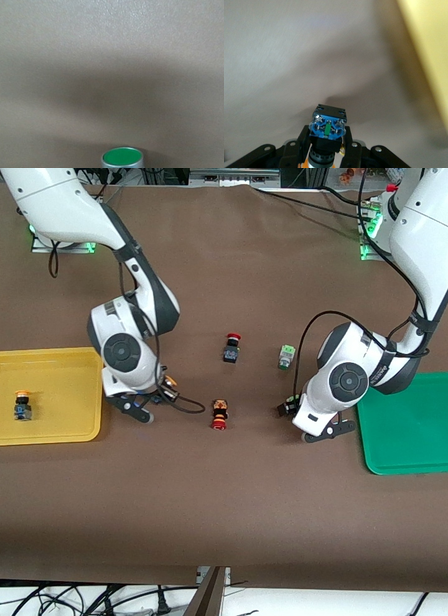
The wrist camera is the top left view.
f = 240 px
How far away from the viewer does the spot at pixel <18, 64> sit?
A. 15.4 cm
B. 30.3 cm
A.
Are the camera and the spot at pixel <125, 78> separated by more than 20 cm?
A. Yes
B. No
B.
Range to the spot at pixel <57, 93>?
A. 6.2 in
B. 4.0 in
A.
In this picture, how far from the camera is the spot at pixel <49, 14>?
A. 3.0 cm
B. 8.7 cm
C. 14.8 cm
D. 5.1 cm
C.
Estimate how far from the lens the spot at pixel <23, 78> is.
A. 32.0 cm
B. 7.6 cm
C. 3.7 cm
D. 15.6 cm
D.
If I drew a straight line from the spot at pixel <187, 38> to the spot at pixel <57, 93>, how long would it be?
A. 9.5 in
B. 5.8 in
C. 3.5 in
C.
